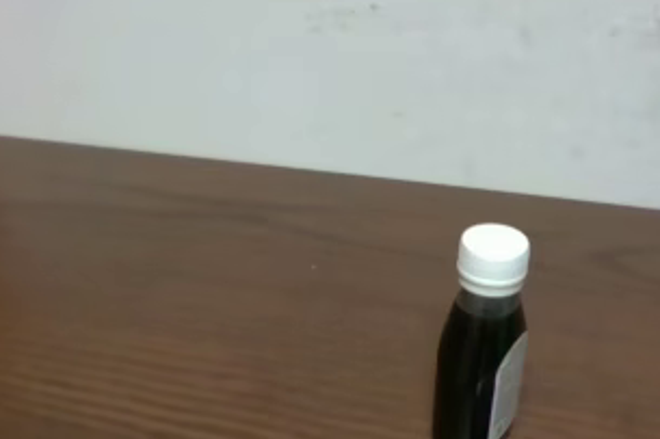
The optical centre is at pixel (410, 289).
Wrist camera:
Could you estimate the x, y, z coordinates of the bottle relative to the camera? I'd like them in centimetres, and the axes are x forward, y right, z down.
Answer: [31.0, 3.0, 2.8]
